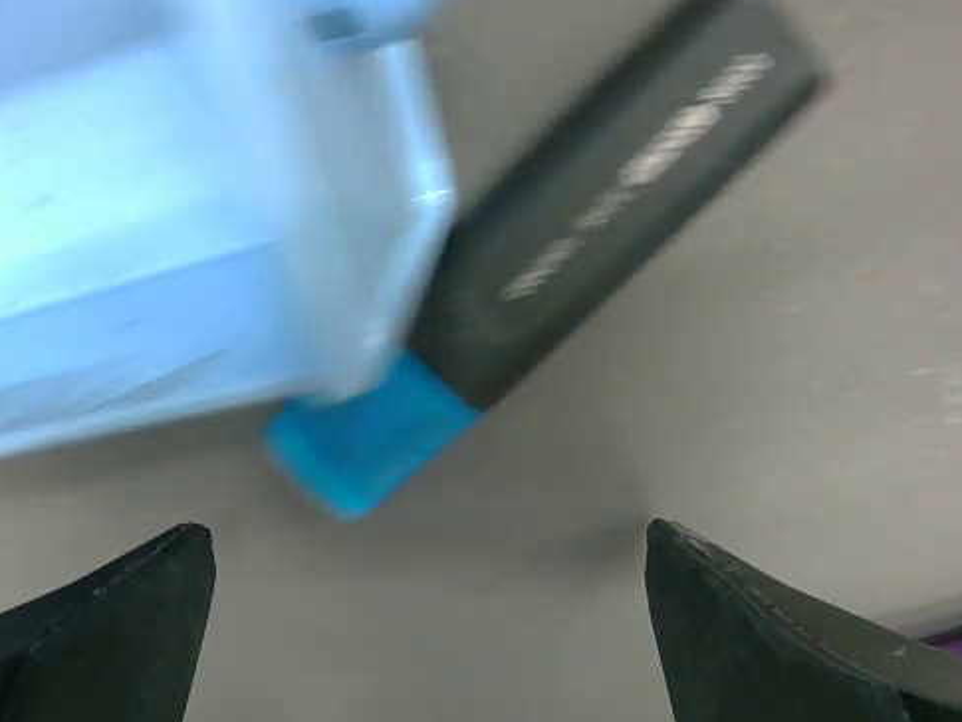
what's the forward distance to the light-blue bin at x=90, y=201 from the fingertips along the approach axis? Approximately 4.1 cm
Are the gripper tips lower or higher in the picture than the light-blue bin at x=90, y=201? Lower
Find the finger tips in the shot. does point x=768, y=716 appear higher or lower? Lower
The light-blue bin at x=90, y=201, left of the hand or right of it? Left
